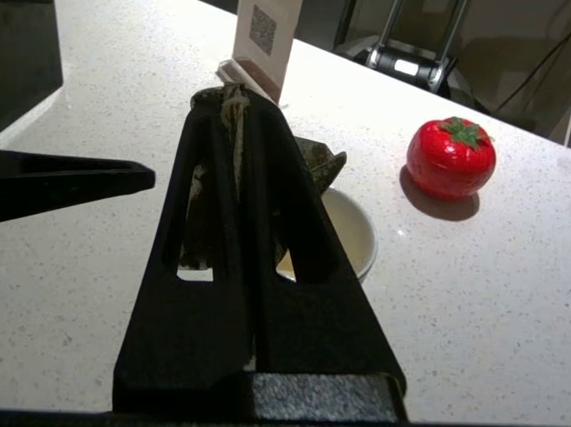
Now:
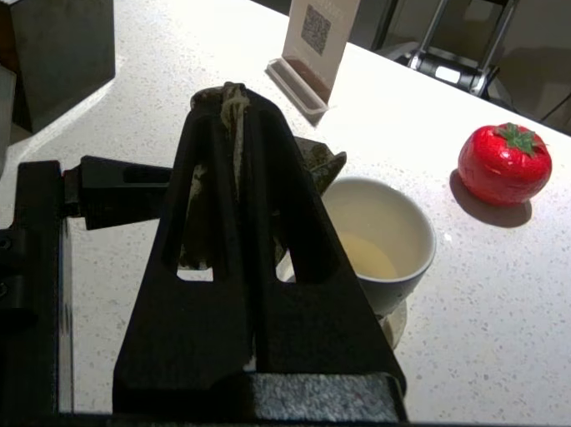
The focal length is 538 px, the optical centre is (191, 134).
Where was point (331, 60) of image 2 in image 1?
[279, 59]
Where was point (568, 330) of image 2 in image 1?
[514, 321]
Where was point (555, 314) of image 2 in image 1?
[502, 305]
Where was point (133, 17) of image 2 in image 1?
[83, 23]
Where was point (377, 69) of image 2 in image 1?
[327, 66]
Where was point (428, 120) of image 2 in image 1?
[378, 116]
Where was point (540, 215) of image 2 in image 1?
[488, 207]
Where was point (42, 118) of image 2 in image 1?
out of view
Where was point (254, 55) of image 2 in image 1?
[206, 57]
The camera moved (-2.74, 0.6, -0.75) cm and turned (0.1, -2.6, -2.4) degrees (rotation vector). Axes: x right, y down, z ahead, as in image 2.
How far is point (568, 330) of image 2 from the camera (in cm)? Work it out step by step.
In image 1: (514, 321)
Lens distortion: small
Corrected for the turn = (514, 321) rotated by (-0.1, 2.6, 2.4) degrees = (540, 342)
Shift in x = 540 − 568 = -28 px
Pixels from centre = 540 − 191 = 349 px
Depth = (focal length × move right − pixels from centre × move ahead) / shift = (538 × (-2.74) − 349 × (-0.75)) / (-28) = (-1474.12 − (-261.75)) / (-28) = -1212.37 / (-28) = 43.3 cm
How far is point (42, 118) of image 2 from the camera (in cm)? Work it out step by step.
In image 1: out of view, so can't triangulate
Depth ≈ 56.6 cm
